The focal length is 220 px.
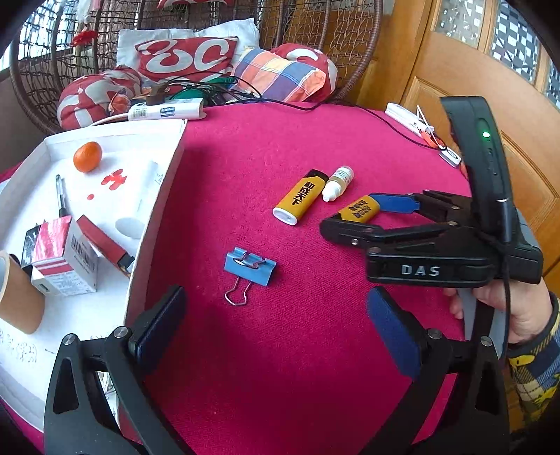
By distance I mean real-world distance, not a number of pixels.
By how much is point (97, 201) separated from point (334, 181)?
0.807 ft

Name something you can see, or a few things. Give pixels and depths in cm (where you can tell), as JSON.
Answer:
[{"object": "blue binder clip", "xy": [250, 265], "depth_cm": 14.0}, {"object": "white tray", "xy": [154, 196]}]

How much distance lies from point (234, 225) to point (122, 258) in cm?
9.3

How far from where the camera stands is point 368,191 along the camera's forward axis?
0.243 metres

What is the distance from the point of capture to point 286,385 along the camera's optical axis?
105 mm

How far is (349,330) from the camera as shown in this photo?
5.27 inches

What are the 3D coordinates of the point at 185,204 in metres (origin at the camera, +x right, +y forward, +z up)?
(-0.083, 0.182, 0.023)

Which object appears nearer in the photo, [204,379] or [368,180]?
[204,379]

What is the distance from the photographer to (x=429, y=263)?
93 mm

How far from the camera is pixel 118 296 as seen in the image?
11.5 centimetres

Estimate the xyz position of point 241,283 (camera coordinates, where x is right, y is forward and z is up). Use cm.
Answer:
(-2.5, 14.5, -3.8)

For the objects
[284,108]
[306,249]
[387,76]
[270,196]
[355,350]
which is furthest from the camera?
[387,76]

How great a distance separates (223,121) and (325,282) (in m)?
0.286

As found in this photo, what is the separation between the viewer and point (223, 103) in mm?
466

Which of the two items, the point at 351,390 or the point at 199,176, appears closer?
the point at 351,390

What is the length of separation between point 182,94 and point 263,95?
195 mm

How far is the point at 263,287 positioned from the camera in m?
0.147

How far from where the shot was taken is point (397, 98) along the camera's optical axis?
1.728 feet
